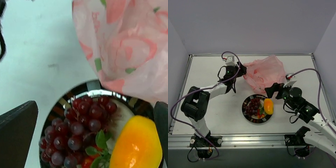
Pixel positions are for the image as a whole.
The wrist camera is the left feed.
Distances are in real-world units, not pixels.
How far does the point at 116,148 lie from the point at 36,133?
0.197 meters

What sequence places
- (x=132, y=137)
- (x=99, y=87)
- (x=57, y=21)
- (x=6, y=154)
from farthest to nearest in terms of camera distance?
(x=57, y=21) → (x=99, y=87) → (x=132, y=137) → (x=6, y=154)

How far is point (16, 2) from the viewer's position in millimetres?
593

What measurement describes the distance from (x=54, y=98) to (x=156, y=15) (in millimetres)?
260

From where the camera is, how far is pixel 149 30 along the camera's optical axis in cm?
35.9

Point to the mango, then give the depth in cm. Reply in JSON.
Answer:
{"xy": [136, 156], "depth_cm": 24.6}

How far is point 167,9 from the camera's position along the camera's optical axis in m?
0.356

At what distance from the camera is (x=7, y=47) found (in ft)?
1.778

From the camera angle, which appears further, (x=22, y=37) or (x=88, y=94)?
(x=22, y=37)

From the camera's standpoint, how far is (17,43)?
1.733ft

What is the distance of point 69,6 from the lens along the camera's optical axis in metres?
0.486

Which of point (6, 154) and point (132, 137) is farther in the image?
point (132, 137)

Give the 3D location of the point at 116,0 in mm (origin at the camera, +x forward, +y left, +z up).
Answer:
(354, -60, 154)

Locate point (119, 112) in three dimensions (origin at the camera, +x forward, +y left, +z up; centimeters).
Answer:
(32.8, -6.0, -4.8)

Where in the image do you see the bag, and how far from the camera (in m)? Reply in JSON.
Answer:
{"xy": [161, 33], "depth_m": 0.345}

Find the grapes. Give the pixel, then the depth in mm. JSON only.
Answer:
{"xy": [77, 131], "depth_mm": 289}

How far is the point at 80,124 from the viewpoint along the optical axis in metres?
0.296

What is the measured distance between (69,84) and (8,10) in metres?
0.357

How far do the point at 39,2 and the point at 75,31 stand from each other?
17.7 cm

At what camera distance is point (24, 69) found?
482 mm
